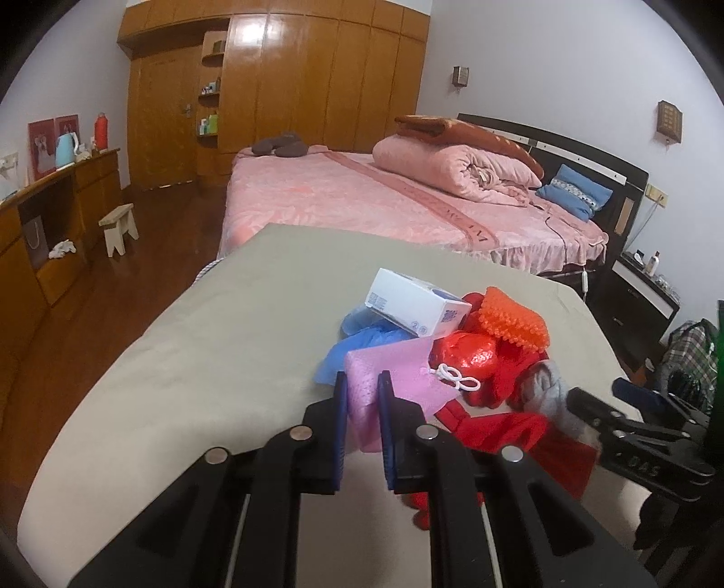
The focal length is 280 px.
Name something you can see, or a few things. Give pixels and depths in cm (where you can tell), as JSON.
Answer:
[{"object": "tabletop", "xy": [204, 362], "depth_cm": 19.9}, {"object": "pink bag", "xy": [394, 367]}]

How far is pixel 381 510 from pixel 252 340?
0.558ft

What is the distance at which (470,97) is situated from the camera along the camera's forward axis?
202.6 centimetres

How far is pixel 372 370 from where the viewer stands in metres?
0.121

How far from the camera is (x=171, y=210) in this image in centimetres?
196.0

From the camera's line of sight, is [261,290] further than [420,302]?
Yes

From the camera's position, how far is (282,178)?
92.6 centimetres

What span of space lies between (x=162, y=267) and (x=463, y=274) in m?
1.562

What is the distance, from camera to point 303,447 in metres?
0.071

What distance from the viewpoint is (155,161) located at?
7.630 feet

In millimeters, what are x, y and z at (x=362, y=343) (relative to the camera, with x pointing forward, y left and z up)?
(179, 0, -23)

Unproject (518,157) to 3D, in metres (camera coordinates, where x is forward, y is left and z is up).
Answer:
(1.013, -0.735, 0.712)

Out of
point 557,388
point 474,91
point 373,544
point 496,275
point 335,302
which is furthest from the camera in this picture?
point 474,91

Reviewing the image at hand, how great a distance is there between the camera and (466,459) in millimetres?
63

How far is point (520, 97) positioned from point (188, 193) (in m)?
3.349

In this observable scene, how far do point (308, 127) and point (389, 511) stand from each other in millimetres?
3253

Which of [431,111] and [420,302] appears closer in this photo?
[420,302]

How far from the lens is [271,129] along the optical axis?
2.396 m
